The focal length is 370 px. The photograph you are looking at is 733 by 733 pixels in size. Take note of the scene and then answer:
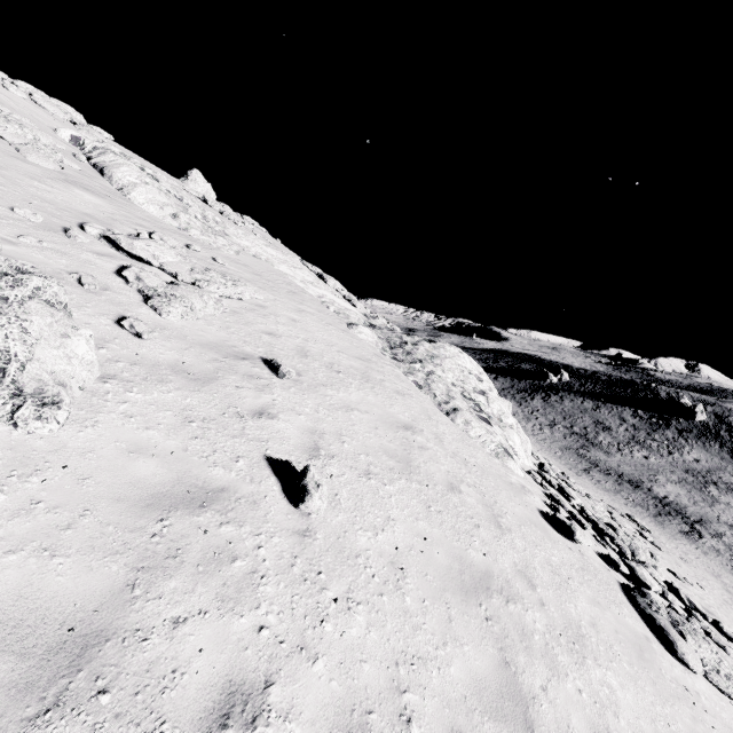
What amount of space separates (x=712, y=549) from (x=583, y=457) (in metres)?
17.2

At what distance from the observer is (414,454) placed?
8180mm

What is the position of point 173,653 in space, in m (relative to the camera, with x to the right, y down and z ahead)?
(-1.49, 2.21, 2.82)

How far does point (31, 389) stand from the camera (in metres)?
4.10

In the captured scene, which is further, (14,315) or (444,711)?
(14,315)

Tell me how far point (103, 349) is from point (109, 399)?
128 cm

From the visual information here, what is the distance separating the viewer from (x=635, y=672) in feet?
19.1

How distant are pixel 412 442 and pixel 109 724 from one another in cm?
694

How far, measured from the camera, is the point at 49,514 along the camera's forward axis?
3240 mm

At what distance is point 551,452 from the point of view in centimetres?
4450

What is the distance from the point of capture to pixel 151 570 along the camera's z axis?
3.26 metres

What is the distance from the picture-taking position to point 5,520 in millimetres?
3031

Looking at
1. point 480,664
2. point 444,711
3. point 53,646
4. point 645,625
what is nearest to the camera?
point 53,646

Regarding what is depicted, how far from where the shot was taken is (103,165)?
51.2 ft

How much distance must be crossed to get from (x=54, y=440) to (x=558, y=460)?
153 ft

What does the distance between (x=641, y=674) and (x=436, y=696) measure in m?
4.74

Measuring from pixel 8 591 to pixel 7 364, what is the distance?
8.60 ft

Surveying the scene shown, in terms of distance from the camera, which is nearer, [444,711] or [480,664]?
[444,711]

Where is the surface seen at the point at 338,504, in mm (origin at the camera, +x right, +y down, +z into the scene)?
(-412, 2024, 5375)

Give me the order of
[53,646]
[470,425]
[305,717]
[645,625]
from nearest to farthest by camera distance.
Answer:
[53,646], [305,717], [645,625], [470,425]

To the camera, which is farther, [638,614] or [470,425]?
[470,425]

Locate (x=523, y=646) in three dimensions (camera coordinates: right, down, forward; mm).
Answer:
(2061, 3665, 4797)

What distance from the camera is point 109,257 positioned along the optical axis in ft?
29.2
